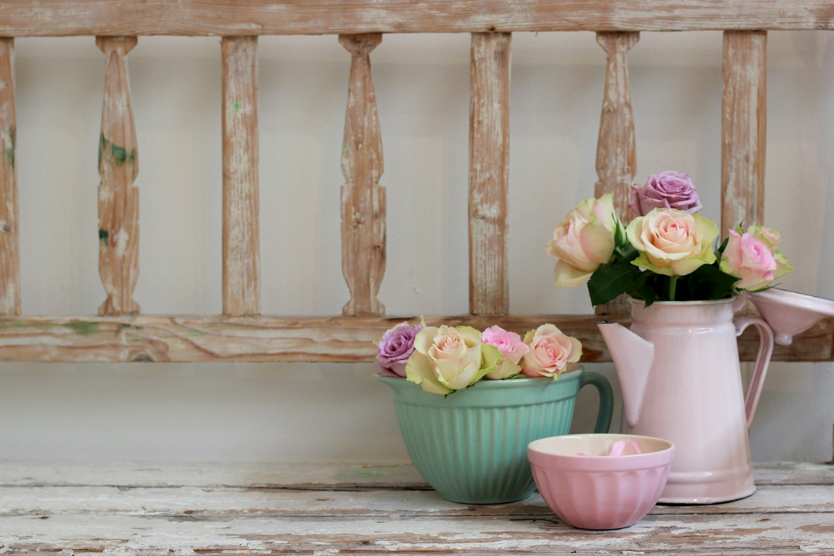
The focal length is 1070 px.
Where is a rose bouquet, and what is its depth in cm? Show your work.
Pixel: (661, 249)
Edges: (548, 242), (786, 258)
Apparent size = sqrt((786 - 548)**2 + (258 - 242)**2) = 239 px
True size ~ 20.8 cm
Distance = focal length * true size / apparent size = 1070 * 20.8 / 239 = 93.1 cm
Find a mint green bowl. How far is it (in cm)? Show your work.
Pixel: (489, 432)
Edges: (407, 448), (612, 401)
Apparent size = sqrt((612 - 407)**2 + (448 - 401)**2) = 210 px
True size ~ 18.3 cm
Distance = focal length * true size / apparent size = 1070 * 18.3 / 210 = 93.2 cm
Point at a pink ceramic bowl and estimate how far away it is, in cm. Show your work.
Pixel: (600, 478)
Edges: (534, 476), (665, 481)
Apparent size = sqrt((665 - 534)**2 + (481 - 476)**2) = 131 px
True size ~ 10.5 cm
Distance = focal length * true size / apparent size = 1070 * 10.5 / 131 = 85.8 cm
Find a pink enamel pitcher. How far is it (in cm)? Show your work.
Pixel: (690, 393)
Edges: (667, 302), (721, 501)
Apparent size = sqrt((721 - 667)**2 + (501 - 302)**2) = 206 px
True size ~ 18.0 cm
Distance = focal length * true size / apparent size = 1070 * 18.0 / 206 = 93.5 cm
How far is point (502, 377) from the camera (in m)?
0.92
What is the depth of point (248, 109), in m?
1.07
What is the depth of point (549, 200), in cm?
112.7
